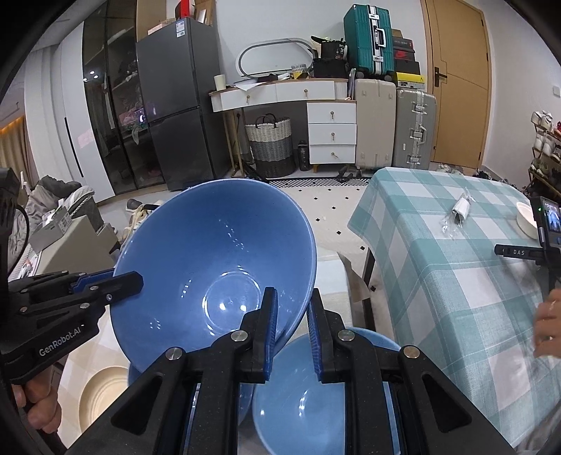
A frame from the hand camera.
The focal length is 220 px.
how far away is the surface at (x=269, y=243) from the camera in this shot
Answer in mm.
182
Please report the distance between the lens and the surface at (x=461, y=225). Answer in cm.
33.2
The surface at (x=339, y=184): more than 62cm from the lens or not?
Yes.
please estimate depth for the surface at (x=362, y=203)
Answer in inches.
23.0
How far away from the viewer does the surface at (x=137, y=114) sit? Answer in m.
1.262
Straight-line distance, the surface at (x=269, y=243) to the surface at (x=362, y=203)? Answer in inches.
18.6
